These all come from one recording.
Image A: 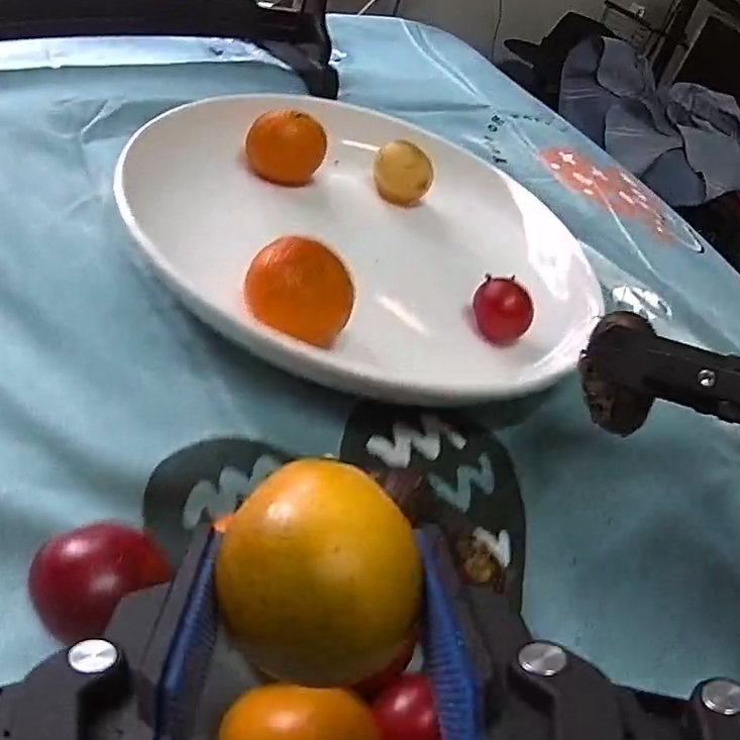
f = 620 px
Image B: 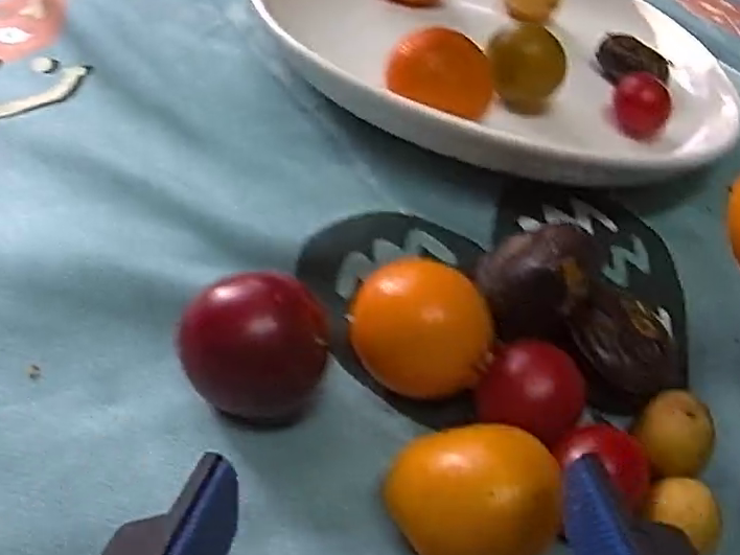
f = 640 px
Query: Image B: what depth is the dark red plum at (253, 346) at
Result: 0.149 m
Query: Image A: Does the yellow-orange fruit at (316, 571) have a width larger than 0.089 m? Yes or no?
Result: no
